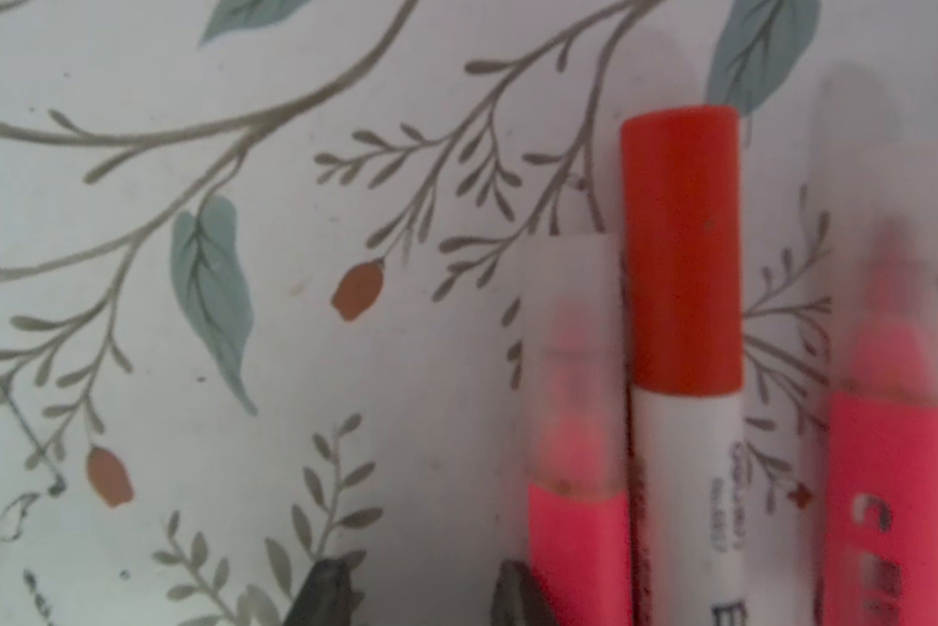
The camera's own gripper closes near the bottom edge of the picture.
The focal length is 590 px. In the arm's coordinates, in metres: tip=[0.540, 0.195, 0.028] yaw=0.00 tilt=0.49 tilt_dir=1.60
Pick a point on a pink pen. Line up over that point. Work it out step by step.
Pink pen: at (894, 248)
Going straight down, the gripper lands at: (416, 582)
Gap right in the picture ≈ 0.075 m
Gap up in the picture ≈ 0.052 m
Picture right, in the arm's axes = (cos(yaw), sin(yaw)) = (cos(0.00), sin(0.00)) = (1.000, 0.000)
Picture up, in the arm's axes = (-sin(yaw), cos(yaw)) = (0.000, 1.000)
Move = gap right · picture right + gap up · picture up = 0.075 · (1.000, 0.000) + 0.052 · (0.000, 1.000) = (0.075, 0.052) m
New position = tip + move = (0.540, 0.195) + (0.075, 0.052) = (0.615, 0.247) m
Length of the move = √(0.075² + 0.052²) = 0.091 m
Already lined up (within 0.02 m)? 0.091 ≥ 0.02, so no
